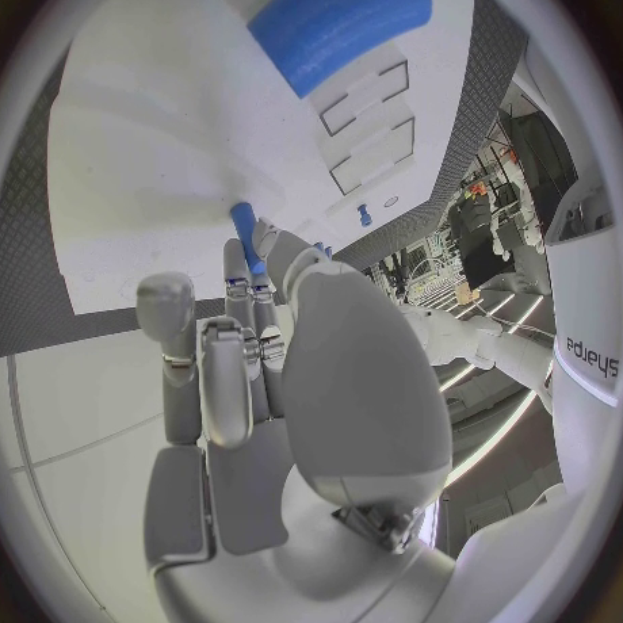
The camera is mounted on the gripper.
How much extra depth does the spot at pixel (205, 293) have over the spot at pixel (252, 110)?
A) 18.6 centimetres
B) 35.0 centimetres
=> A) 18.6 centimetres
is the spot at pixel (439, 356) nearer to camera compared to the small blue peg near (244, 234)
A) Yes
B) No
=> B) No
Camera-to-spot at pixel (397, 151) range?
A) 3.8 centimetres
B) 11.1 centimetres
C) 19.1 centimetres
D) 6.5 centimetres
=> B) 11.1 centimetres
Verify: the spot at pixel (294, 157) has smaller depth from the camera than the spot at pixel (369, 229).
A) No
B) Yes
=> B) Yes
